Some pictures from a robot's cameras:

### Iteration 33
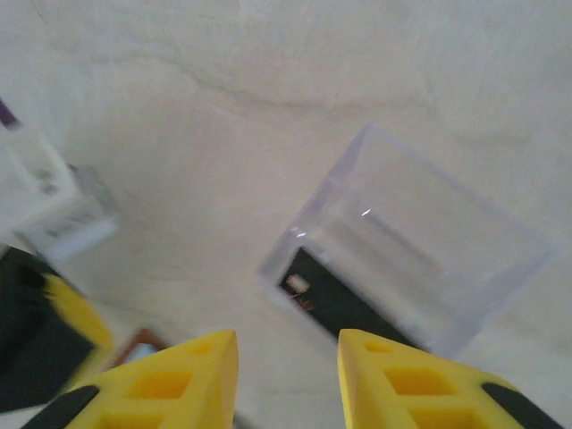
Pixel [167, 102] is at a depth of 11.0 inches.

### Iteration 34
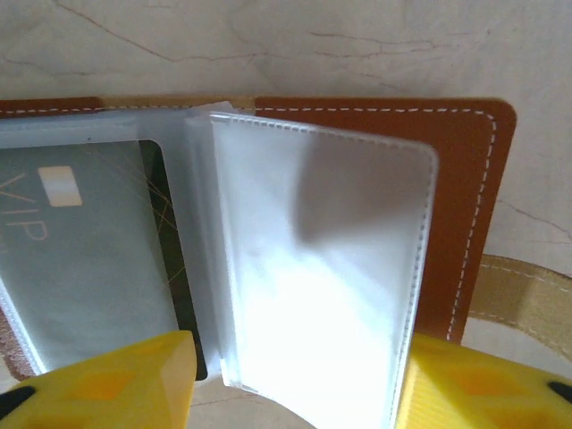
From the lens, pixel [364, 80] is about 3.6 inches away.
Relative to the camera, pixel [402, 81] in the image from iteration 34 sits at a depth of 3.6 inches.
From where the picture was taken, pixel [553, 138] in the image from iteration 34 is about 3.8 inches away.
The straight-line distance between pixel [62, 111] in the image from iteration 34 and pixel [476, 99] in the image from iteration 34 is 4.3 inches.
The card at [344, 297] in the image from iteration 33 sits 7.5 inches from the camera.
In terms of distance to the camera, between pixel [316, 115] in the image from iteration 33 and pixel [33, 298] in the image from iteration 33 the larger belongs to pixel [316, 115] in the image from iteration 33.
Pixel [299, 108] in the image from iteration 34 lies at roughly 3.6 inches from the camera.
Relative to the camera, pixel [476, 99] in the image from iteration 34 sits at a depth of 3.5 inches.
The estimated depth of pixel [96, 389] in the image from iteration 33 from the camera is 2.5 inches.
